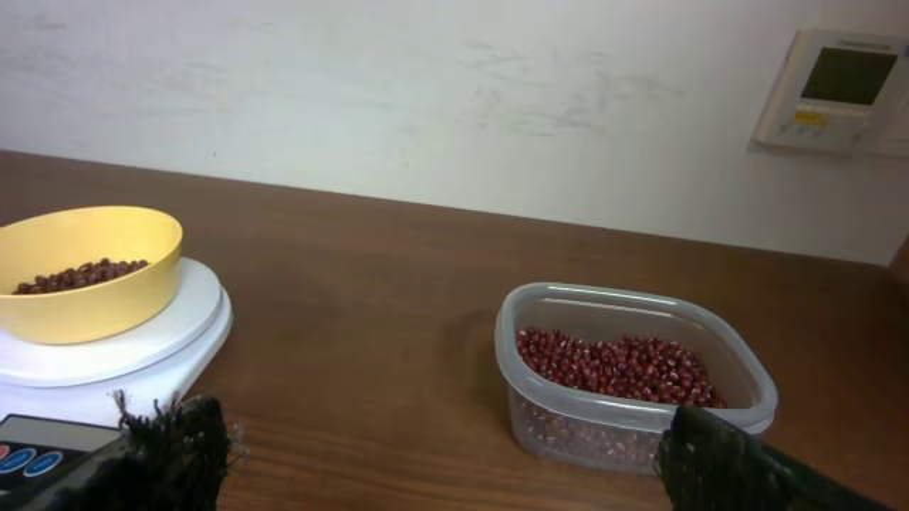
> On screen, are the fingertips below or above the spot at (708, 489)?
above
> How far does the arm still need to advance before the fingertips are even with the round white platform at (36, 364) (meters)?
0.146
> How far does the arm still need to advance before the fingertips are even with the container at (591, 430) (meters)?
0.125
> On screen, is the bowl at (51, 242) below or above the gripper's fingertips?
above
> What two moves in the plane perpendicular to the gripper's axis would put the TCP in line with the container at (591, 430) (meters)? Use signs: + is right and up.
0.079, -0.128
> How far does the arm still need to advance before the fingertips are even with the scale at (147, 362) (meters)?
0.160
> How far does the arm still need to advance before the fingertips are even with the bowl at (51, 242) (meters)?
0.230
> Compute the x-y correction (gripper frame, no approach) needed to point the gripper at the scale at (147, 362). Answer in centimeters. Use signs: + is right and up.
-19.2, -11.0
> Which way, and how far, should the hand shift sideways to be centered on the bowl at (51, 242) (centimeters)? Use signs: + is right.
-28.9
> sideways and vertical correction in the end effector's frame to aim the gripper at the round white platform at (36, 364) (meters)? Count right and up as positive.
-0.247, -0.101
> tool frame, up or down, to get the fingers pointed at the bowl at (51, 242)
down
